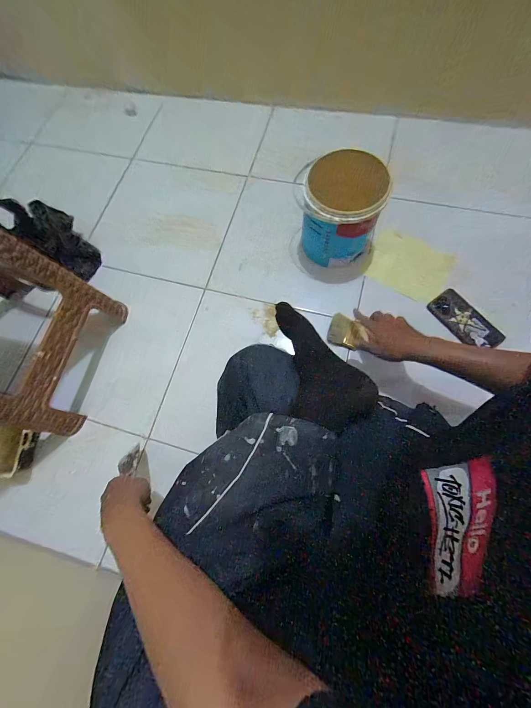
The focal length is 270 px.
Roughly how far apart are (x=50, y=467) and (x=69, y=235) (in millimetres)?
603

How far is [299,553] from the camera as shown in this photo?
30.8cm

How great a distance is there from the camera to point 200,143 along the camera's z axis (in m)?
0.894

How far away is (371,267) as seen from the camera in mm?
713

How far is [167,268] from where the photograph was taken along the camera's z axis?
0.766m

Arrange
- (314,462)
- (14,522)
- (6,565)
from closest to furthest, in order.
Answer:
(314,462)
(6,565)
(14,522)

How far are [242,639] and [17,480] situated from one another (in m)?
0.650

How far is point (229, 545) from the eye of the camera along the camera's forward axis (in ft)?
1.072

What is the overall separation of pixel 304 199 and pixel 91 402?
2.225 ft

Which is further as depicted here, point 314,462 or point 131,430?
point 131,430

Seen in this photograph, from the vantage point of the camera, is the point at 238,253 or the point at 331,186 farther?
the point at 238,253

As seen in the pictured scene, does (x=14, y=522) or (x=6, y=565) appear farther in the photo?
(x=14, y=522)

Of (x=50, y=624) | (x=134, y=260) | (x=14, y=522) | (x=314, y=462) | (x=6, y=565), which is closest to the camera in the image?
(x=314, y=462)

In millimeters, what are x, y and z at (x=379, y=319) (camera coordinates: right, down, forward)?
(245, -75, 590)

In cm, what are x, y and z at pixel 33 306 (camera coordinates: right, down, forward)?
(-64.3, -13.1, 76.0)

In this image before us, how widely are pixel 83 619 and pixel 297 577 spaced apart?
19.50 inches

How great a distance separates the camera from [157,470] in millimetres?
600

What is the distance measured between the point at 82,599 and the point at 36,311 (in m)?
0.697

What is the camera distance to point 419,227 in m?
0.822

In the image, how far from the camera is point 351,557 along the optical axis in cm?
30.4

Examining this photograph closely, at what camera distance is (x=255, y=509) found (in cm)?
35.9

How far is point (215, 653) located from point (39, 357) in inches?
21.69

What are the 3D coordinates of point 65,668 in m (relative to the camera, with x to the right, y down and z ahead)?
(-0.315, 0.498, 0.432)
